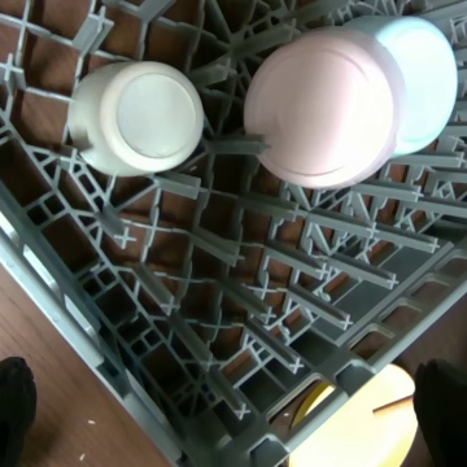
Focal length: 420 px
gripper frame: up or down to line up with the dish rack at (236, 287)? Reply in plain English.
In the gripper frame, pointing straight at the dish rack at (236, 287) requires the gripper to move down.
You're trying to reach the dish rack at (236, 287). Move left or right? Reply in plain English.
To reach the dish rack, the hand has to go right.
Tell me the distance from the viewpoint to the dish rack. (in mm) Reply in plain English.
The distance between the lens and the dish rack is 364mm.
